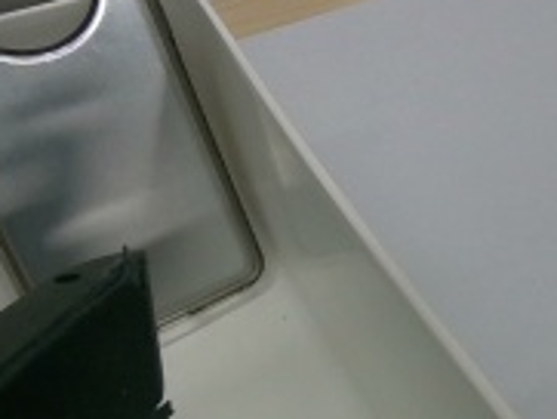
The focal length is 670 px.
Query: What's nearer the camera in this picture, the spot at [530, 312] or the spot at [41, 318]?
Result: The spot at [41, 318].
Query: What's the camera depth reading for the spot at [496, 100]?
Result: Approximately 0.338m.
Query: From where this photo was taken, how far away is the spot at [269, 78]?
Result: Approximately 0.378m.
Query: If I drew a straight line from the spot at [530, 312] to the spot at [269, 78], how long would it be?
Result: Approximately 0.202m.
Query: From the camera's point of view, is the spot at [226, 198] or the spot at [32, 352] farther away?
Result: The spot at [226, 198].
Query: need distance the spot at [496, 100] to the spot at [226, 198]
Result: Approximately 0.162m.
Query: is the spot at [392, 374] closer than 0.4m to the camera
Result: Yep.
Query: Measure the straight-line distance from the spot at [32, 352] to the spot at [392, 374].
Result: Approximately 0.120m.
